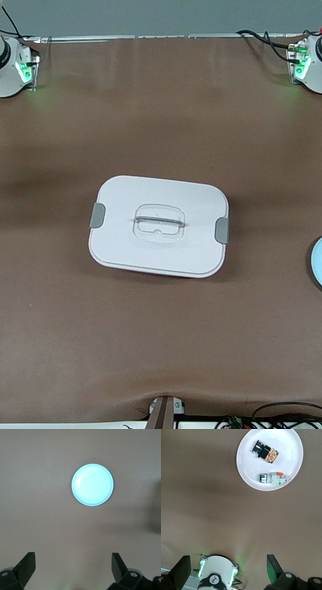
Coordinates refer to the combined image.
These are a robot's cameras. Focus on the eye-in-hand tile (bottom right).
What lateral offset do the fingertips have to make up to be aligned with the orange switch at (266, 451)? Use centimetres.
9.2 cm right
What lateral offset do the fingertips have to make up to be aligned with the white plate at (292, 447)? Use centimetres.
16.3 cm right
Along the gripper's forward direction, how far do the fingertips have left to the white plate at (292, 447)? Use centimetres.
21.3 cm
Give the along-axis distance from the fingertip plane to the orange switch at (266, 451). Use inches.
8.2 in
